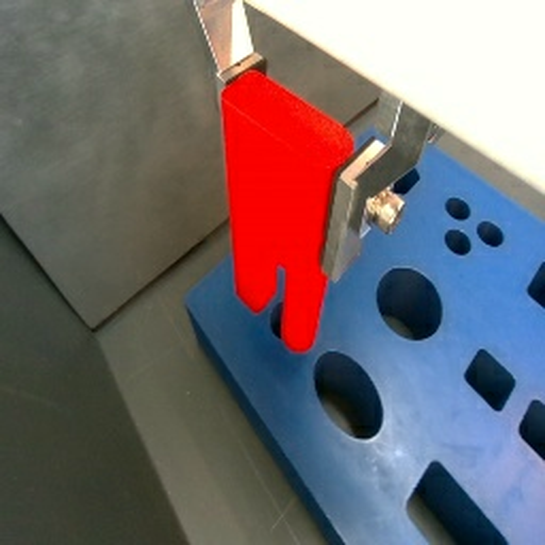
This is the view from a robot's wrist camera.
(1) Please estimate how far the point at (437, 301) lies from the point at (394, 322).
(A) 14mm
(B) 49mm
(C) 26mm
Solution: (B) 49mm
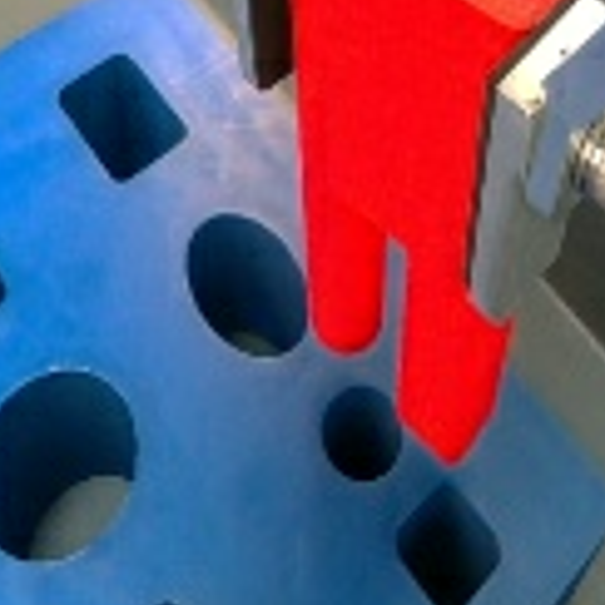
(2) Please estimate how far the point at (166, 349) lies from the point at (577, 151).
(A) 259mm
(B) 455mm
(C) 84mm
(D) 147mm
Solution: (D) 147mm
